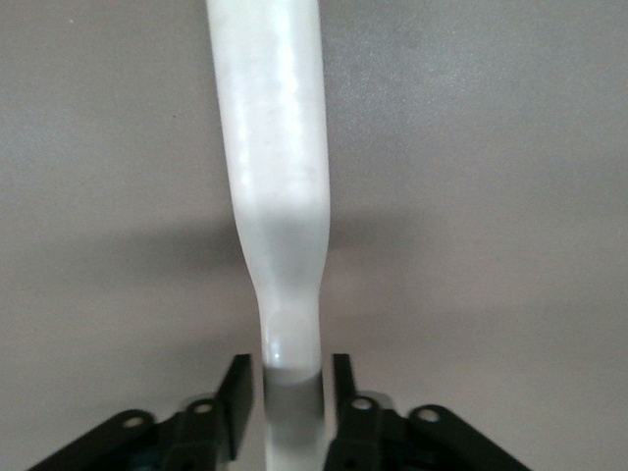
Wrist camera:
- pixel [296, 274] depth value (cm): 12.9
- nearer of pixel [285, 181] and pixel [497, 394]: pixel [285, 181]
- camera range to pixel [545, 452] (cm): 21.1
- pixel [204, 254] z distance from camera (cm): 19.5
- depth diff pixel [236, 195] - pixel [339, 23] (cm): -3.8
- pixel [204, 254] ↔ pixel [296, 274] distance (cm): 8.3
